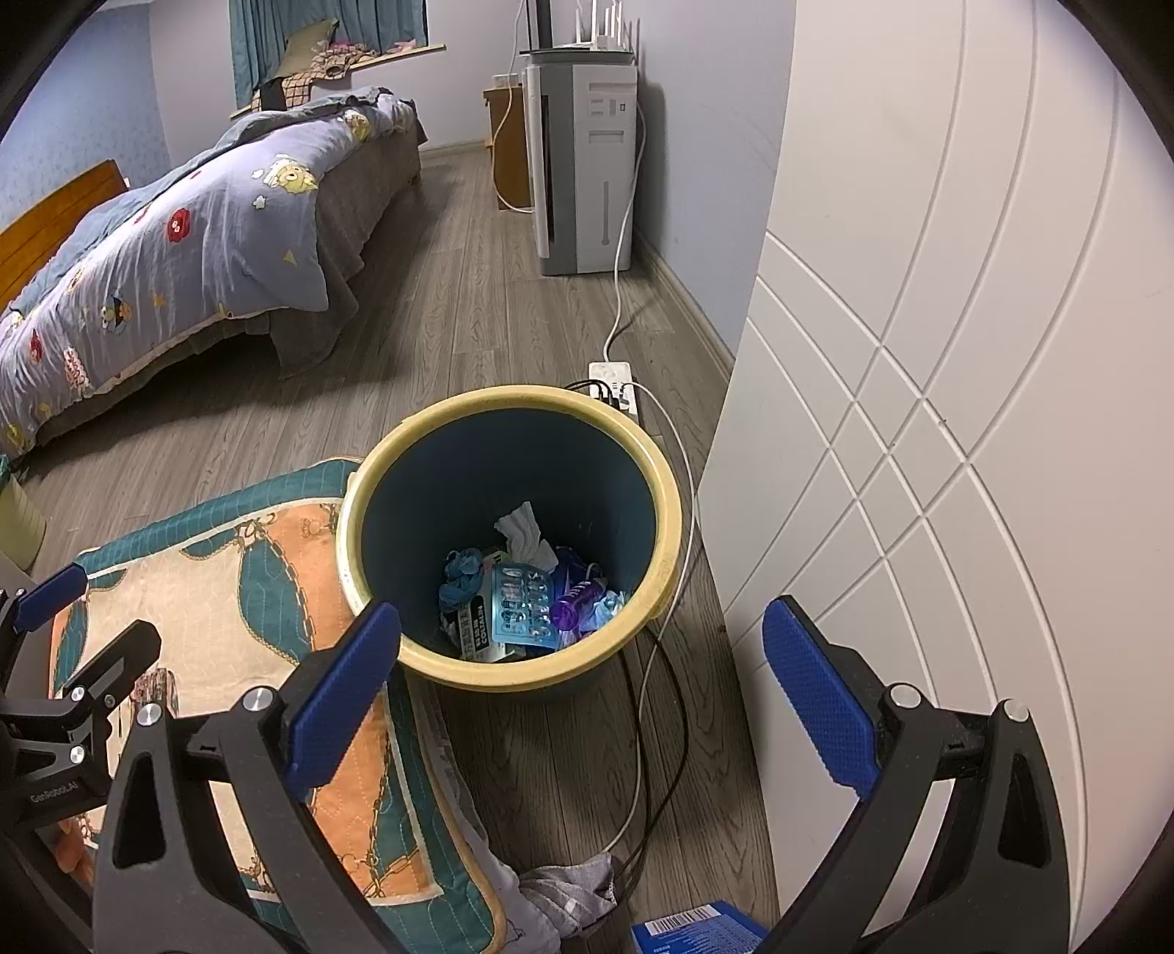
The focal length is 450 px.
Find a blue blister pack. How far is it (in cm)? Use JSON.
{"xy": [523, 606], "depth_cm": 43.7}
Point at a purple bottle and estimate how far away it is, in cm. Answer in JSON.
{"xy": [580, 602], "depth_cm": 45.7}
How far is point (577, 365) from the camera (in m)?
0.846
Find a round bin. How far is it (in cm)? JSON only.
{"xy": [514, 668], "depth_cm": 25.0}
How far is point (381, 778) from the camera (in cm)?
22.6
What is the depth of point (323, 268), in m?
0.786
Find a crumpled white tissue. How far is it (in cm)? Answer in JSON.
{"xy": [525, 533], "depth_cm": 50.1}
